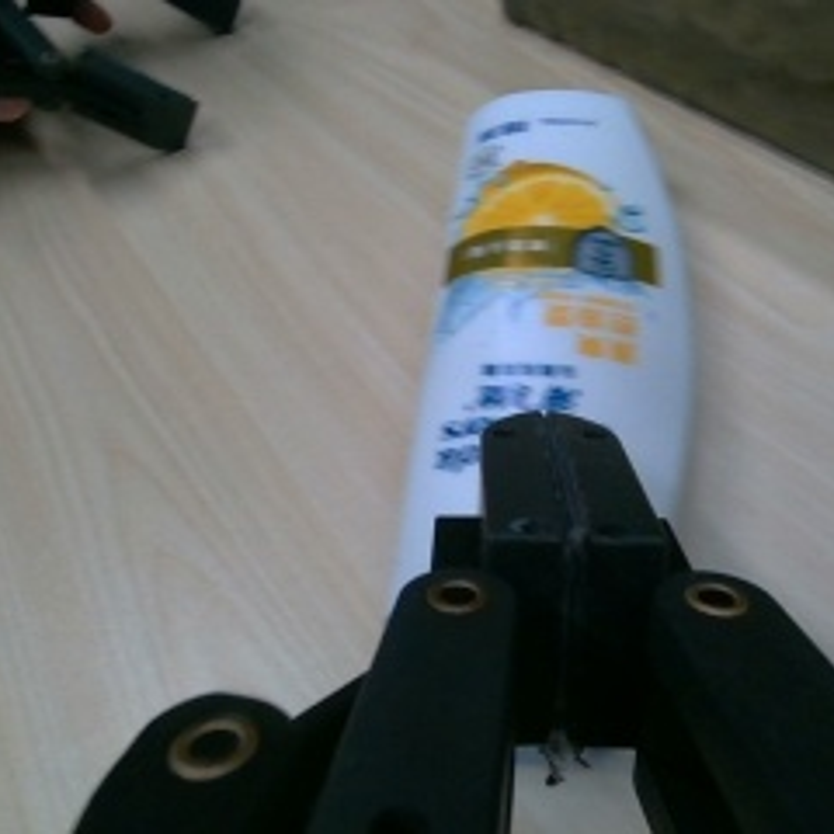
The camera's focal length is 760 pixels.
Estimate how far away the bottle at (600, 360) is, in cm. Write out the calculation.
Actual size ≈ 5.9 cm
Opposite edges: (433, 337), (694, 374)
Apparent size = √((694 - 433)² + (374 - 337)²) = 264 px
Depth = focal length · actual size / apparent size = 760 · 5.9 / 264 = 17.0 cm
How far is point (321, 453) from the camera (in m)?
0.198
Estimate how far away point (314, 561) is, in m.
0.181
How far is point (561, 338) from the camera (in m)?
0.160
